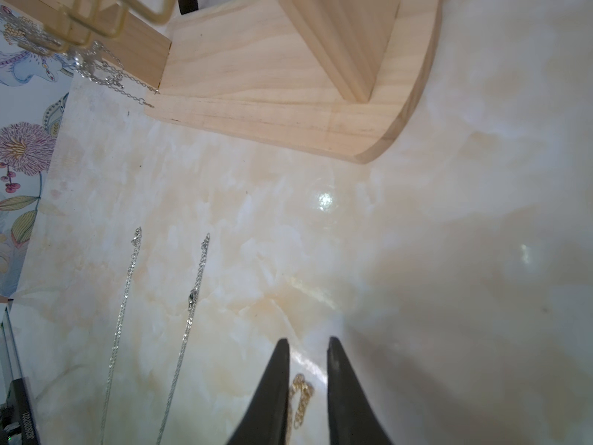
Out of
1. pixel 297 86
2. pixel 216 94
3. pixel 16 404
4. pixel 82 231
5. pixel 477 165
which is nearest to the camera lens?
pixel 477 165

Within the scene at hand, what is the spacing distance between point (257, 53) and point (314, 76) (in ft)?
0.171

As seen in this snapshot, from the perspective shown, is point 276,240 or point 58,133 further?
point 58,133

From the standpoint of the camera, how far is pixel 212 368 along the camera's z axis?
160 millimetres

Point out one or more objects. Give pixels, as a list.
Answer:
- silver necklace [113,76]

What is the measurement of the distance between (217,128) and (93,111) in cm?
32.7

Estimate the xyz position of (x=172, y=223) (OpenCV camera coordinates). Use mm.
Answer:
(-100, 0, 207)

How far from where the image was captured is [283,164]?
0.475 feet

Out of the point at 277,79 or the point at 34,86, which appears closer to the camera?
the point at 277,79

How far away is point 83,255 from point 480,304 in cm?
39.4

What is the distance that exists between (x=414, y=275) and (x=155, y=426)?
0.681 feet

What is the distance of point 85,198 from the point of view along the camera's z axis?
1.102ft

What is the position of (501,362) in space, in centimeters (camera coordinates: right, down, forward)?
(6.8, 4.3, 8.1)

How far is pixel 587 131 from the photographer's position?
73 mm

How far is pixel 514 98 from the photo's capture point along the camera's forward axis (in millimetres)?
84

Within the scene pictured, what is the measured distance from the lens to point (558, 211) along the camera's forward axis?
2.97 inches

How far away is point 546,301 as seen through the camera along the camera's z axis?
7.5 centimetres

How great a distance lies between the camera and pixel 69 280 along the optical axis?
1.080 feet
